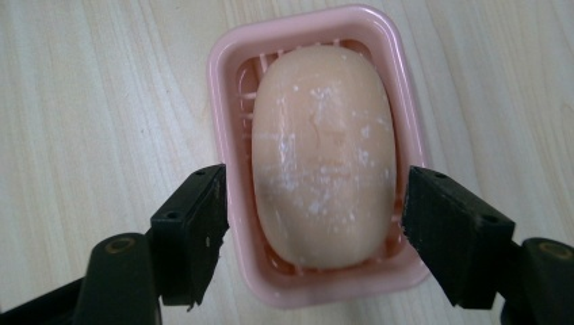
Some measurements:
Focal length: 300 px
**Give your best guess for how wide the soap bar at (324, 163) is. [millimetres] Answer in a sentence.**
The breadth of the soap bar at (324, 163) is about 56 millimetres.

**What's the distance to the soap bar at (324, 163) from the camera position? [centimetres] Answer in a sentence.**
The camera sees the soap bar at (324, 163) at a depth of 11.0 centimetres.

